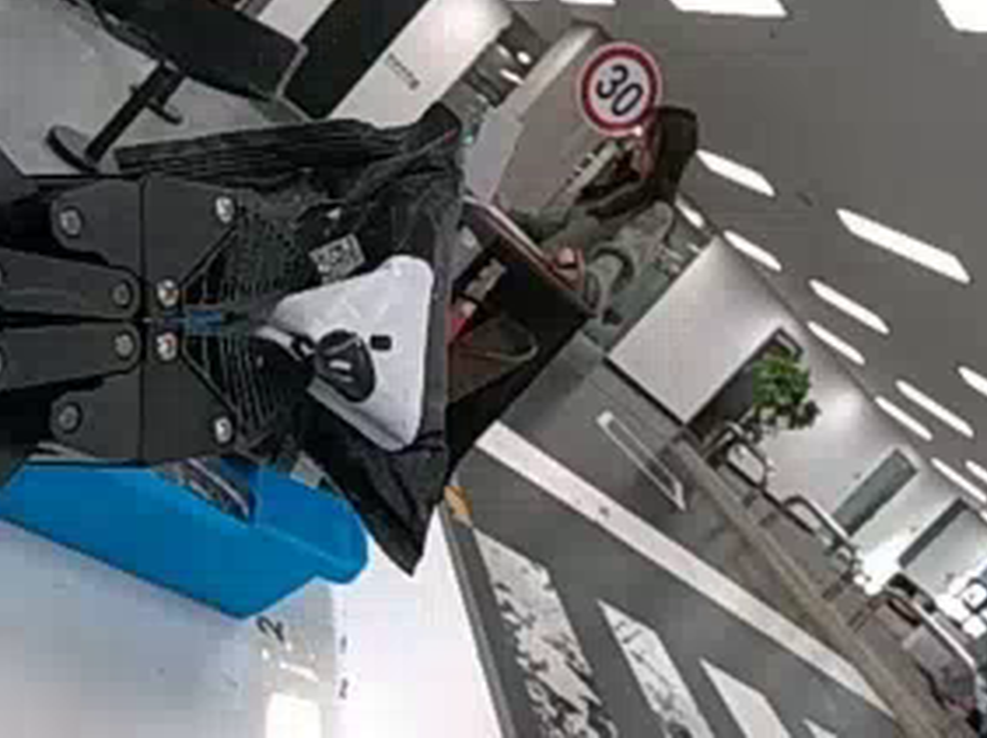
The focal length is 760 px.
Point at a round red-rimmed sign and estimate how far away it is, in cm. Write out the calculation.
Pixel: (621, 71)
Edge pixels: (587, 118), (648, 56)
Size in the image = sqrt((648 - 587)^2 + (118 - 56)^2) = 87 px
Real size: about 42.5 cm
Distance from the camera = focal length * real size / size in the image = 760 * 42.5 / 87 = 371.3 cm
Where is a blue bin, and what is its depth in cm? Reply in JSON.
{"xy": [117, 515], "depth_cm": 37.7}
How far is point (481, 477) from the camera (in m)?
3.37
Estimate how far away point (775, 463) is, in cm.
659.6
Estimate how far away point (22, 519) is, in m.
0.37
